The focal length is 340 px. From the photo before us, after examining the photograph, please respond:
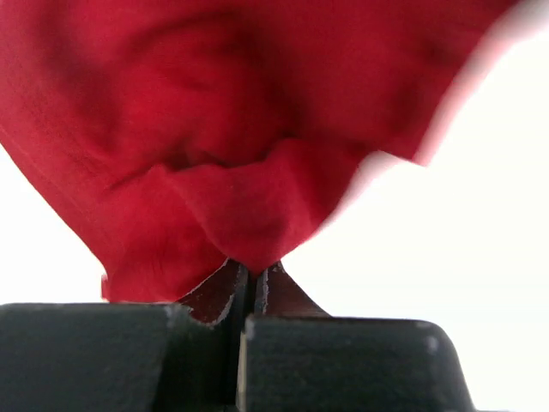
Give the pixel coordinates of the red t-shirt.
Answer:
(214,129)

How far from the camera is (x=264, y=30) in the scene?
15.2cm

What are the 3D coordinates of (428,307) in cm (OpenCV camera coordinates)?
(14.7, 9.4, 31.5)

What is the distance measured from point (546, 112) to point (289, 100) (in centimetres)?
16.9

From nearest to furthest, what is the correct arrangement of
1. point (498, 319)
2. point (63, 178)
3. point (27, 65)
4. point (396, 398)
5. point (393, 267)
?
1. point (396, 398)
2. point (27, 65)
3. point (63, 178)
4. point (393, 267)
5. point (498, 319)

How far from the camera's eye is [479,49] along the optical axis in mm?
172

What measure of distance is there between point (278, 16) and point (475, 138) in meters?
0.145

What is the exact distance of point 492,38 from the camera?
0.558 ft

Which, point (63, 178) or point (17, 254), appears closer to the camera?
point (63, 178)

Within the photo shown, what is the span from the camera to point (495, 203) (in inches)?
9.79

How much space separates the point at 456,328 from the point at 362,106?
29.2 centimetres

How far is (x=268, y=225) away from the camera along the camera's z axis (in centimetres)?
14.8

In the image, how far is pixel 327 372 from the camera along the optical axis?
30mm

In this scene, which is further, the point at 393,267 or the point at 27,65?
the point at 393,267

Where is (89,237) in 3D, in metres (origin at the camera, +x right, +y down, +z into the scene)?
(-0.100, 0.016, 0.182)

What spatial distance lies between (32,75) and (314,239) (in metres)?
0.177

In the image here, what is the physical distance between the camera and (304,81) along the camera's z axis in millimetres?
164

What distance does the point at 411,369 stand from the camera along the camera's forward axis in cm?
3.0
